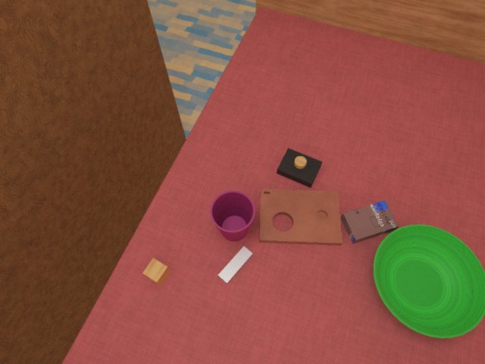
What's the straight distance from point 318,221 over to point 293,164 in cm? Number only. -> 11.6
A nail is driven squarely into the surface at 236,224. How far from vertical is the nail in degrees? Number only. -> 0
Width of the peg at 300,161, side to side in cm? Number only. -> 2.2
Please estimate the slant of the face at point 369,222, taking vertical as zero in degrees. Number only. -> 90
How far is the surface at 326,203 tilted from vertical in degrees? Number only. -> 90
